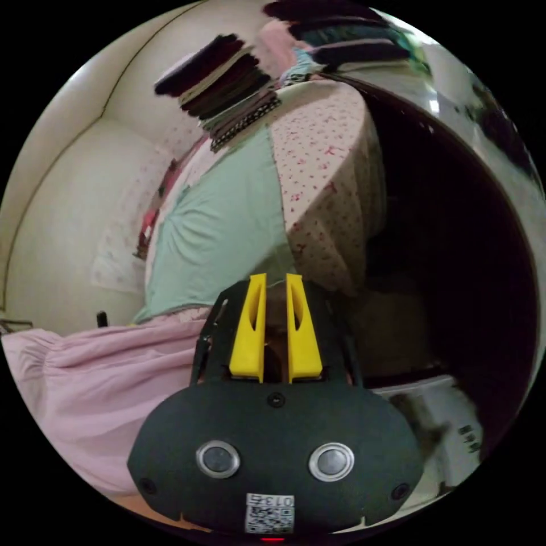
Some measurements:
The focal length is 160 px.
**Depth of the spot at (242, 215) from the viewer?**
29.3cm

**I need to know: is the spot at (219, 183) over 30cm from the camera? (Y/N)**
Y

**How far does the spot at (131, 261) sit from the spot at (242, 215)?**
227.4cm

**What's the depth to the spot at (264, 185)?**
27.9cm

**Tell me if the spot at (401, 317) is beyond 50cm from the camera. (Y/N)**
Y

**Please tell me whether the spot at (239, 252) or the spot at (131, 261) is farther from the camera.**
the spot at (131, 261)

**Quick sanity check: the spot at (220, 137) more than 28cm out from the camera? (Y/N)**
Y

